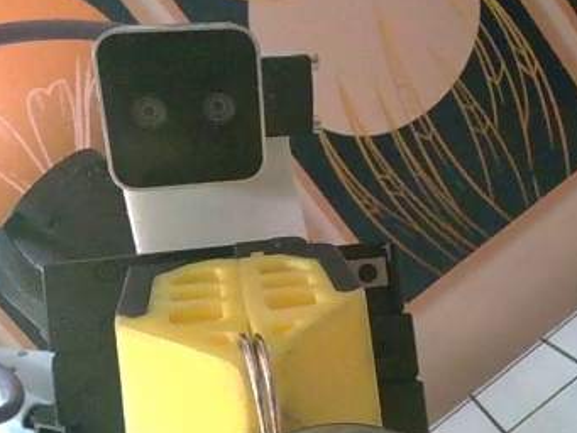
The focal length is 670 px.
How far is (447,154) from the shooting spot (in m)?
0.75

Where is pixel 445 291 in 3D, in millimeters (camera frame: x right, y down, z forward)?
(182, 87, 757)

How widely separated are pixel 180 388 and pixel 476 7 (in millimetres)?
712

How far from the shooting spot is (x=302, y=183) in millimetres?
747

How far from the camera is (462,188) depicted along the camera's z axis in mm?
753

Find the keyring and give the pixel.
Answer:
(264, 403)

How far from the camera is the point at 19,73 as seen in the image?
724 millimetres

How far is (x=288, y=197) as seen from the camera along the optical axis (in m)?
0.19

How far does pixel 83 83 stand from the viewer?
72.8 centimetres

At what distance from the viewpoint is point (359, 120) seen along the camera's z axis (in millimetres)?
745

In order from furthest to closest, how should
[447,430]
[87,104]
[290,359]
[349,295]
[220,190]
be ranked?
[87,104] → [447,430] → [220,190] → [349,295] → [290,359]

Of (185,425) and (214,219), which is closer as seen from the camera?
(185,425)

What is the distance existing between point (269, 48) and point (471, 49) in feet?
0.73

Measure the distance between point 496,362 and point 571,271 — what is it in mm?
139

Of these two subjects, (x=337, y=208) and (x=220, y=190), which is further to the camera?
(x=337, y=208)

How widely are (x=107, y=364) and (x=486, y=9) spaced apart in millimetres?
676

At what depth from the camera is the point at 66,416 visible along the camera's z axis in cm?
17.8

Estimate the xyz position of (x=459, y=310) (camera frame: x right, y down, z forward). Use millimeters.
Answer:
(198, 109, 757)
